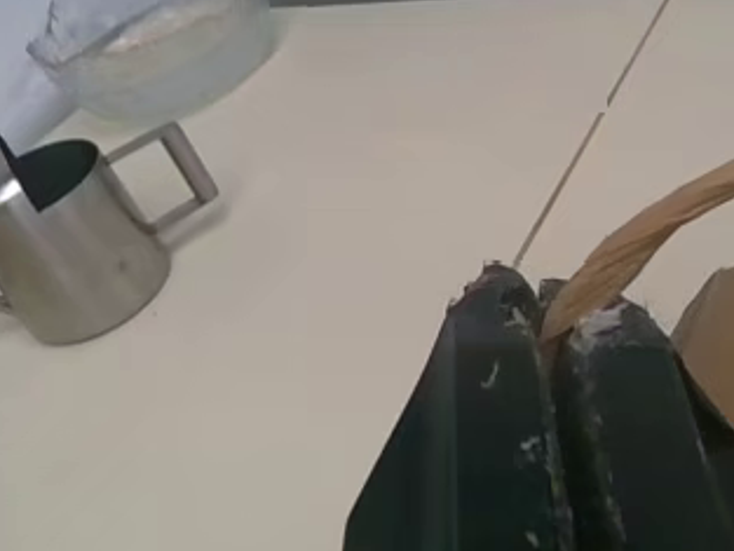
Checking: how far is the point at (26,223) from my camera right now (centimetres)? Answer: Its depth is about 41.7 cm.
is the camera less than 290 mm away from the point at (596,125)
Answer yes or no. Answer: No
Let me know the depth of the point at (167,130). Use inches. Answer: It's 18.0 in away.
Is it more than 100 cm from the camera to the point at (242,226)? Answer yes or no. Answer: No
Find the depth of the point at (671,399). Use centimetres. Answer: Roughly 6.8 cm from the viewpoint.
